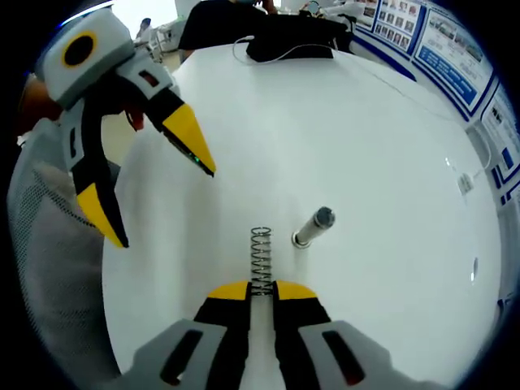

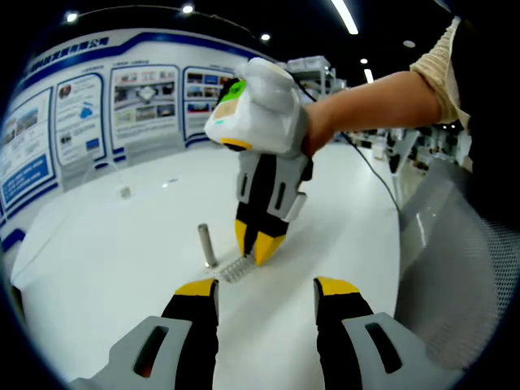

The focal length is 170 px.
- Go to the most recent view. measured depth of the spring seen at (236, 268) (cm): 18.6
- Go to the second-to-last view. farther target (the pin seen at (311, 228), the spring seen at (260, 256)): spring
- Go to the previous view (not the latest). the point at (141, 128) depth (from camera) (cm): 12.8
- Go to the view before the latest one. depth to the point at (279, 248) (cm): 13.4
